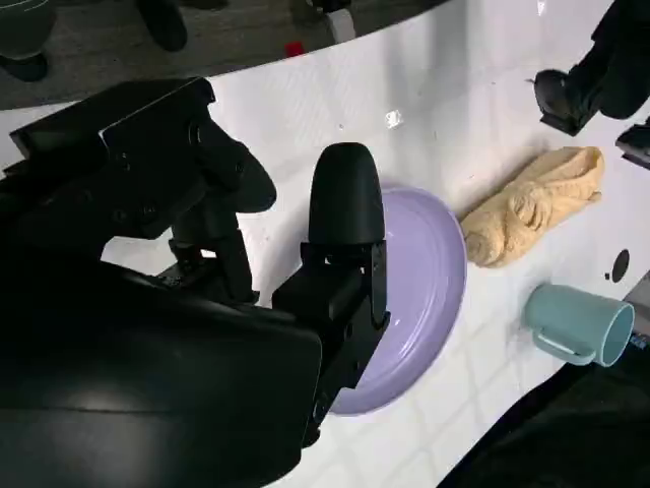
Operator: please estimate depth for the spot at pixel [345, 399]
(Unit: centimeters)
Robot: 37.2 cm.
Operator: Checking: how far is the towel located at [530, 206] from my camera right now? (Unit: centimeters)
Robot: 39.3 cm.
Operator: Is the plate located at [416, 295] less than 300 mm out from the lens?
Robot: No.
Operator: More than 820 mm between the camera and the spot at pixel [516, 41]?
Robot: No.
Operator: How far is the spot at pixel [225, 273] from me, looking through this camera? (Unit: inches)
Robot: 5.1 in.
